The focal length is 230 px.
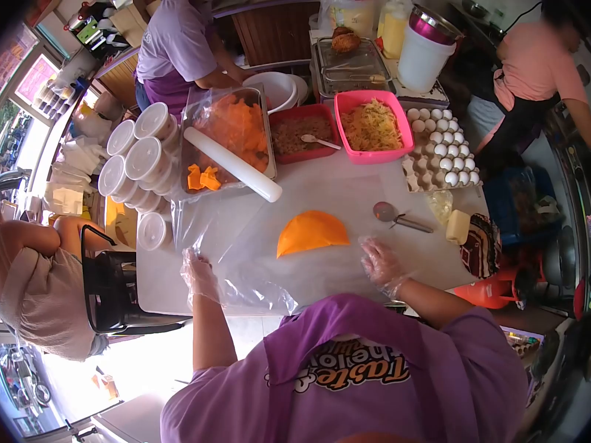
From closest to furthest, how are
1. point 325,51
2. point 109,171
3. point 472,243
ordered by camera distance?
1. point 109,171
2. point 472,243
3. point 325,51

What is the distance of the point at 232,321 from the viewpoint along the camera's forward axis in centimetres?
127.3

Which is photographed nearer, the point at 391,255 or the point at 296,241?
the point at 391,255

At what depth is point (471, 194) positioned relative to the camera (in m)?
0.56

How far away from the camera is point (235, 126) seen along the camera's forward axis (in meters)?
0.54

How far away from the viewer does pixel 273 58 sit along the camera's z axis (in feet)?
3.39

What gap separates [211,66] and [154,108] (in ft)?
0.75

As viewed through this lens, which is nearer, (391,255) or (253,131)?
(391,255)

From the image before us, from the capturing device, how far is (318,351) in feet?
0.80

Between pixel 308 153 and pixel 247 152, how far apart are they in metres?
0.17

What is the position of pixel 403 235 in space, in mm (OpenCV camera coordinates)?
(291, 36, 561)

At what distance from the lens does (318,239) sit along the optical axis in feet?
1.85

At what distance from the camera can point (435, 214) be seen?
1.841 ft

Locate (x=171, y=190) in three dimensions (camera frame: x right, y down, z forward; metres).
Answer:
(-0.321, -0.082, 0.524)

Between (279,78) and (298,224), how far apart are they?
0.66 m

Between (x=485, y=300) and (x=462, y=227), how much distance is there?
26.56 inches

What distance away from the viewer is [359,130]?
1.887ft

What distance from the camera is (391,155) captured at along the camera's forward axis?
1.710ft

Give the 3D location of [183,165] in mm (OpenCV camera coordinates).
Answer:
(-295, -148, 537)

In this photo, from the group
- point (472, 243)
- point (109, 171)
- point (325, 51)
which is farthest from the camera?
point (325, 51)

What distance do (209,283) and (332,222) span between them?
1.100 ft

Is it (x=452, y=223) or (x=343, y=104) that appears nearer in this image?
(x=452, y=223)

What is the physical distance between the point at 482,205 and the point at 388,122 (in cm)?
40.9
